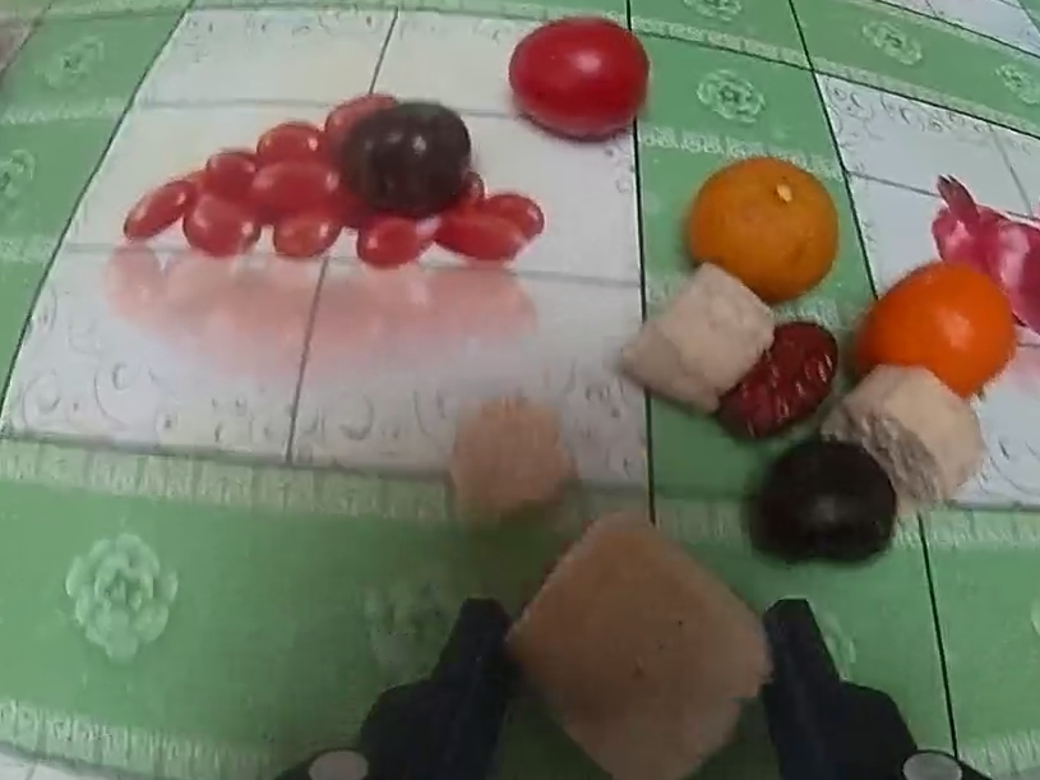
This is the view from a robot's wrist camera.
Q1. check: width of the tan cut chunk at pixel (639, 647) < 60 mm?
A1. yes

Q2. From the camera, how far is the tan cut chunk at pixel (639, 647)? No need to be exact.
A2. The photo places the tan cut chunk at pixel (639, 647) at a depth of 106 mm.

